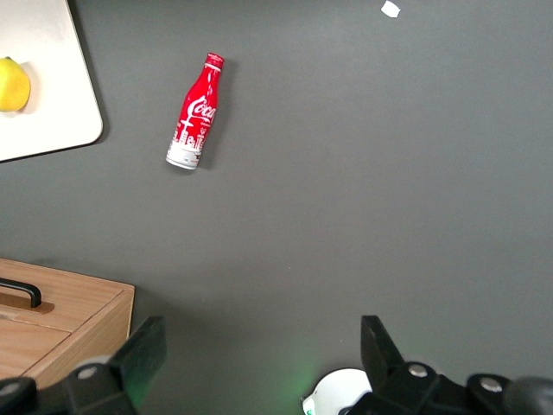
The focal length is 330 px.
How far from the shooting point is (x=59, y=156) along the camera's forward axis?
58.7 centimetres

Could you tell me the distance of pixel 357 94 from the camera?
0.568 meters

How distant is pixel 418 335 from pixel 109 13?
2.632 feet

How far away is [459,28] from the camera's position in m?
0.547

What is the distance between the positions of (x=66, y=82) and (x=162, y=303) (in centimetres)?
42.8

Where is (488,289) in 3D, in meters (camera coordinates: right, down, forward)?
(0.398, 0.155, 0.630)

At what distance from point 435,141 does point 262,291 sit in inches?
16.33

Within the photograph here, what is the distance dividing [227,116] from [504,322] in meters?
0.656

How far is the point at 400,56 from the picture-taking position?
0.556m

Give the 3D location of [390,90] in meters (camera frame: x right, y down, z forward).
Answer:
(0.187, -0.201, 0.566)

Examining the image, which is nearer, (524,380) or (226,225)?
(524,380)

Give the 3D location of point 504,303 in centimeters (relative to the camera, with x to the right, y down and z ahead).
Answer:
(43.1, 18.3, 63.6)

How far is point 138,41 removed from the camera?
554 mm

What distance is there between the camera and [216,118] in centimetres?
57.7

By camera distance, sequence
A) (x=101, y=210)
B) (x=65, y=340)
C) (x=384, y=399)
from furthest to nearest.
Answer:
1. (x=101, y=210)
2. (x=65, y=340)
3. (x=384, y=399)

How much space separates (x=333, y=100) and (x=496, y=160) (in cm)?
31.0

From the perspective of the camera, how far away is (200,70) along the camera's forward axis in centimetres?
56.2

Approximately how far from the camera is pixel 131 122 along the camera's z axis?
57.7 cm

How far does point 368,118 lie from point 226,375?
1.847 feet

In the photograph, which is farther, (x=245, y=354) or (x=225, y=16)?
(x=245, y=354)

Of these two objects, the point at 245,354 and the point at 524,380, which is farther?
the point at 245,354

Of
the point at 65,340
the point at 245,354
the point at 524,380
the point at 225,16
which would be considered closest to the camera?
the point at 524,380

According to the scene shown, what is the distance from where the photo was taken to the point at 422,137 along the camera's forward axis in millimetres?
580
